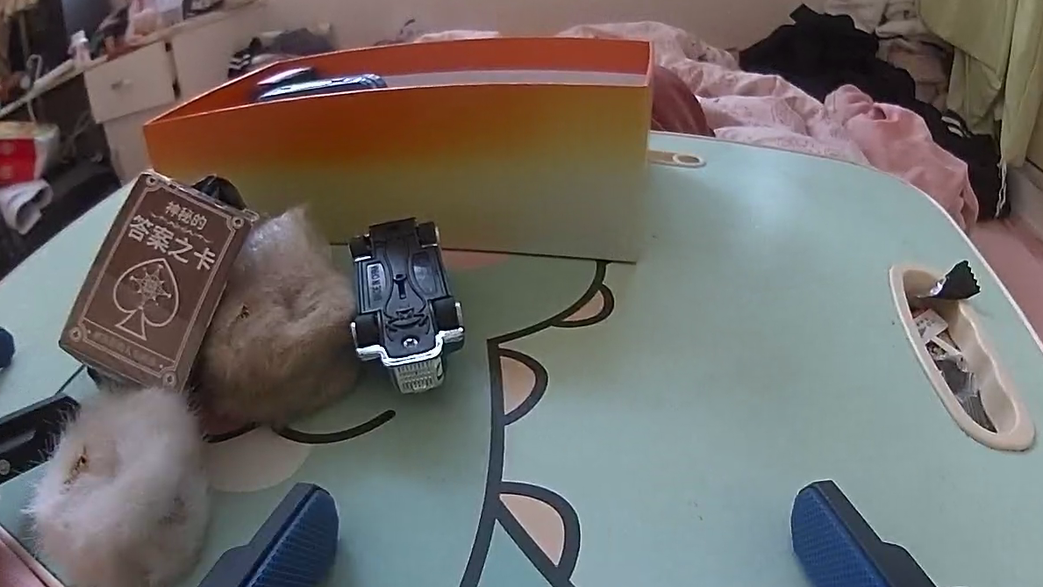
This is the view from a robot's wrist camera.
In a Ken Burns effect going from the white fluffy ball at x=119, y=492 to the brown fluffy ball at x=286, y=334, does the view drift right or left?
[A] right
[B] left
A
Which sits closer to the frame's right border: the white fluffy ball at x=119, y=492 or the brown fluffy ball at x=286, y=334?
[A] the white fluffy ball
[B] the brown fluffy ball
B
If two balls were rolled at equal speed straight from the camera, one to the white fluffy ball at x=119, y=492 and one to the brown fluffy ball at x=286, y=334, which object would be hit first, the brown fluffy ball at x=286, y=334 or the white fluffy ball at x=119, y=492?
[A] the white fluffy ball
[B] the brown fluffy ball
A
